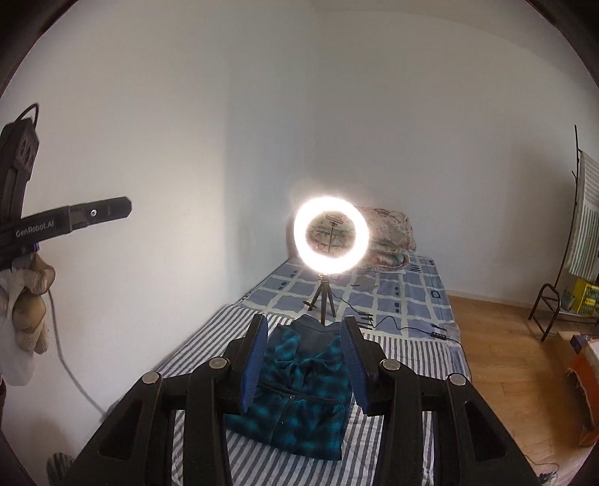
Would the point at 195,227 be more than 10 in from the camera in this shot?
Yes
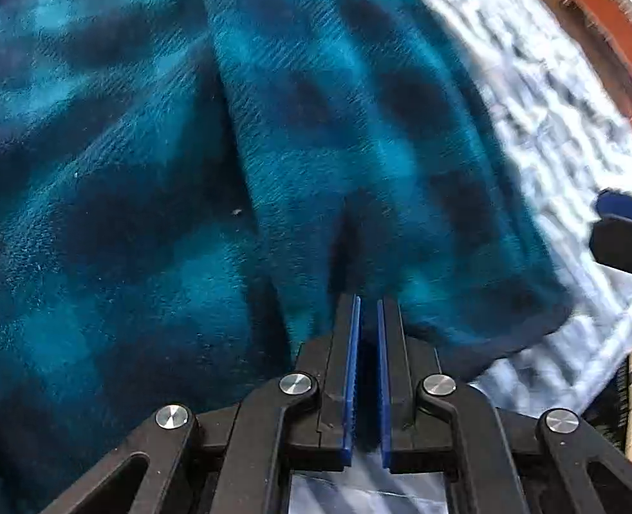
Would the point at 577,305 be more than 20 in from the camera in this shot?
No
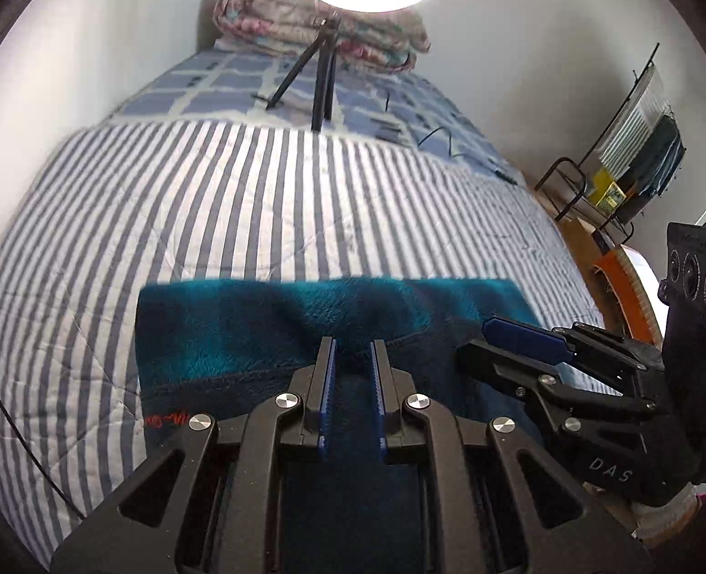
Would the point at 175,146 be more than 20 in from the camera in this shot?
No
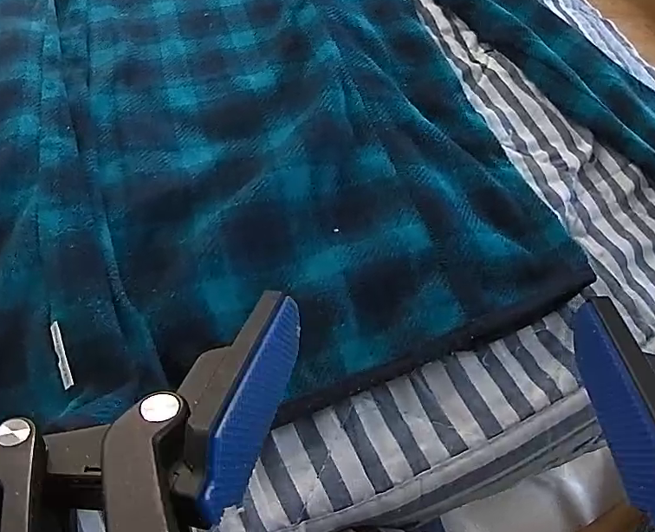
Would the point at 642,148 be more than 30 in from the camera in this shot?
No
